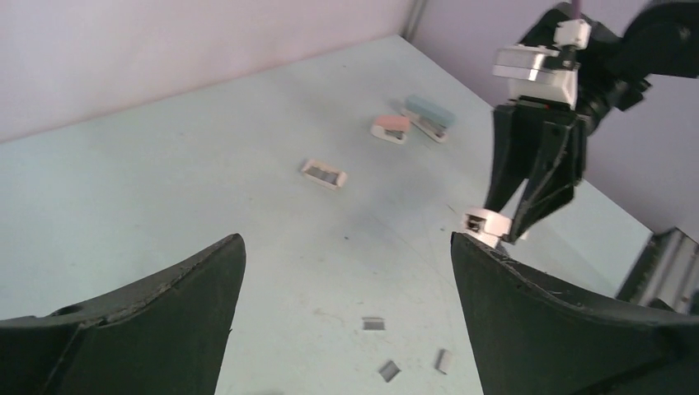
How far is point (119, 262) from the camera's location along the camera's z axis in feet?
1.358

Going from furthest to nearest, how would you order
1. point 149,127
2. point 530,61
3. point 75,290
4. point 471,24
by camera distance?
point 471,24, point 149,127, point 75,290, point 530,61

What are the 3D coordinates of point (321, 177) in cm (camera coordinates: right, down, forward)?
(-4.7, -3.3, 55.1)

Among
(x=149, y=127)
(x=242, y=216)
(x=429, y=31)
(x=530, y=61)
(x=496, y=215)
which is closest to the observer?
(x=530, y=61)

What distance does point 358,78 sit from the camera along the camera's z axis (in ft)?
2.436

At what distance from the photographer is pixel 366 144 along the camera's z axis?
2.057ft

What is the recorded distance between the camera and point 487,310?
0.110 m

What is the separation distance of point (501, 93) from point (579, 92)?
0.511 metres

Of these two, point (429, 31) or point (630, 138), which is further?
point (429, 31)

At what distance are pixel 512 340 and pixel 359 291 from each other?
0.379 m

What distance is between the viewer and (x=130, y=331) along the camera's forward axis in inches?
2.83

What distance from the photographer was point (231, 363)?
0.379 metres

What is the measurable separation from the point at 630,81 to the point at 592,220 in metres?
0.393

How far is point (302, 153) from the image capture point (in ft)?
1.906

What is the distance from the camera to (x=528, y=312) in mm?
85

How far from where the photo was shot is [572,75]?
29.4 centimetres

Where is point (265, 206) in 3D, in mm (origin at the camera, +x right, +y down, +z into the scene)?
(-123, 11, 506)

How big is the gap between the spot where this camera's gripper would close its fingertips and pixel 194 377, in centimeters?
7.3

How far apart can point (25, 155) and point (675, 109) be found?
1009 millimetres

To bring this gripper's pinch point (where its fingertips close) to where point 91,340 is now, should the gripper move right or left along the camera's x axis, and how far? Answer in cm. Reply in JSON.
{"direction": "left", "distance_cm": 4.4}

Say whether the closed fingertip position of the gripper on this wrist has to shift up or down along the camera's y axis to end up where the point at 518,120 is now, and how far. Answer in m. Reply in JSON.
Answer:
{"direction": "up", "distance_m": 0.093}

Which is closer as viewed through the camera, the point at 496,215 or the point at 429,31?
the point at 496,215

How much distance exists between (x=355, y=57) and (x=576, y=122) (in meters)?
0.578

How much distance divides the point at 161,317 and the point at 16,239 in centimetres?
46.7

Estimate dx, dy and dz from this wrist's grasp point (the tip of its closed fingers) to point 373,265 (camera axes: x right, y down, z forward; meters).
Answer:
(0.033, 0.074, 0.340)

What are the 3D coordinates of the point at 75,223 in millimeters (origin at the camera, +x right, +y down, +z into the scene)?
(-338, 30, 430)
